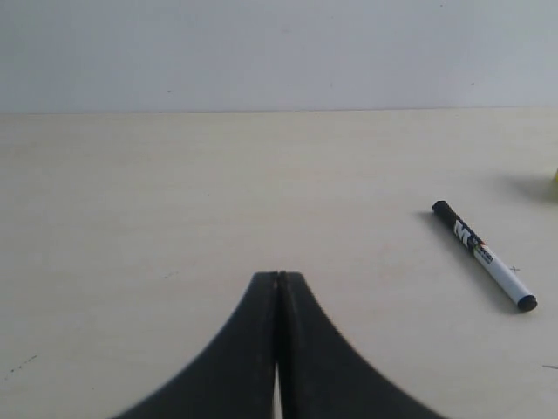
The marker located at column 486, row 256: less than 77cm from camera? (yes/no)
yes
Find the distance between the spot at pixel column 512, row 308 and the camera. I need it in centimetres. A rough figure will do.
36cm
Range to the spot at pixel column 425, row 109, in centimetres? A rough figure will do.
72cm
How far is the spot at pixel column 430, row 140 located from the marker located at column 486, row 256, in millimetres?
264mm
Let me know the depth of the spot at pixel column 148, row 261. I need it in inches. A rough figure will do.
15in
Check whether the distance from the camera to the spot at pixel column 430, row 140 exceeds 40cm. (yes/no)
yes
